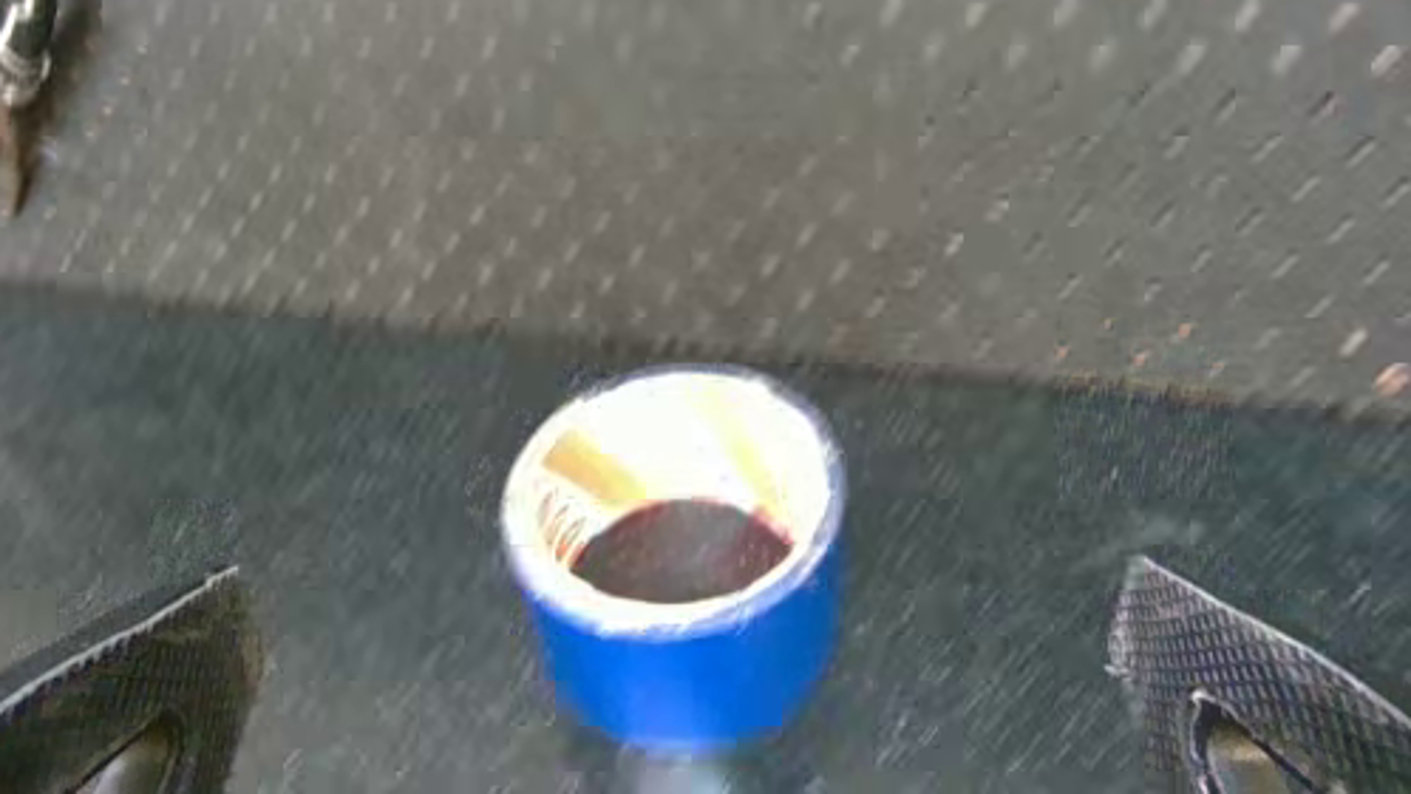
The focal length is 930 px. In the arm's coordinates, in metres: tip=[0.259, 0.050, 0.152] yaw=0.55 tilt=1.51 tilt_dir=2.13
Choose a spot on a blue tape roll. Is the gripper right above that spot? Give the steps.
Blue tape roll: pixel (687, 676)
Going straight down, the gripper lands: below the picture
Gap right in the picture ≈ -0.007 m
Gap up in the picture ≈ 0.064 m
Picture right, in the arm's axes = (cos(yaw), sin(yaw)) = (cos(0.55), sin(0.55)) = (0.853, 0.523)
Picture up, in the arm's axes = (-sin(yaw), cos(yaw)) = (-0.523, 0.853)
Move = gap right × picture right + gap up × picture up = -0.007 × (0.853, 0.523) + 0.064 × (-0.523, 0.853) = (-0.039, 0.051) m
Goal = tip + move = (0.259, 0.050) + (-0.039, 0.051) = (0.220, 0.101) m
Length of the move = √((-0.039)² + 0.051²) = 0.064 m
Lined up (within 0.02 m)? 0.064 ≥ 0.02, so no
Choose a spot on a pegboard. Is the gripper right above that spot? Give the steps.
Pegboard: pixel (1041, 72)
Going straight down, the gripper lands: below the picture
Gap right in the picture ≈ 0.108 m
Gap up in the picture ≈ 0.222 m
Picture right, in the arm's axes = (cos(yaw), sin(yaw)) = (cos(0.55), sin(0.55)) = (0.853, 0.523)
Picture up, in the arm's axes = (-sin(yaw), cos(yaw)) = (-0.523, 0.853)
Move = gap right × picture right + gap up × picture up = 0.108 × (0.853, 0.523) + 0.222 × (-0.523, 0.853) = (-0.024, 0.246) m
Goal = tip + move = (0.259, 0.050) + (-0.024, 0.246) = (0.235, 0.296) m
Length of the move = √((-0.024)² + 0.246²) = 0.247 m
Lined up (within 0.02 m)? 0.247 ≥ 0.02, so no
